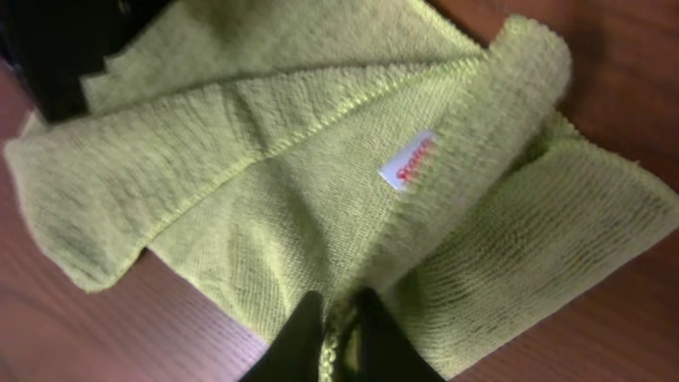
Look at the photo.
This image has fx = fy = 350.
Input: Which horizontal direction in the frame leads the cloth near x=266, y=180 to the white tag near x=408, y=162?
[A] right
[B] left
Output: A
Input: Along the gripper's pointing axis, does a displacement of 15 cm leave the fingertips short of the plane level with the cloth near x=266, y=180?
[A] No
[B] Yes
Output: A
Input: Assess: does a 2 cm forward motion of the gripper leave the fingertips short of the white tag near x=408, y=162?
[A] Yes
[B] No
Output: A
